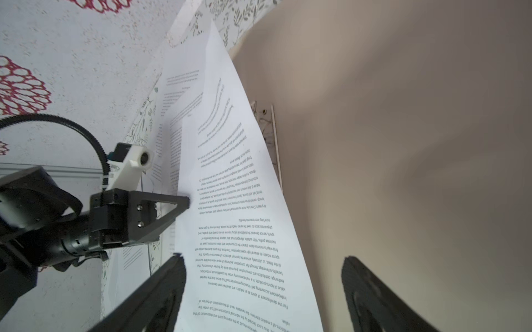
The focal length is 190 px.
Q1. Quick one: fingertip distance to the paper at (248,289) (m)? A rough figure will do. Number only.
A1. 0.13

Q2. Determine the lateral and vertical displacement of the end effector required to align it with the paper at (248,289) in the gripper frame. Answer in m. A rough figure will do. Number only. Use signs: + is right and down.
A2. [-0.02, 0.12]

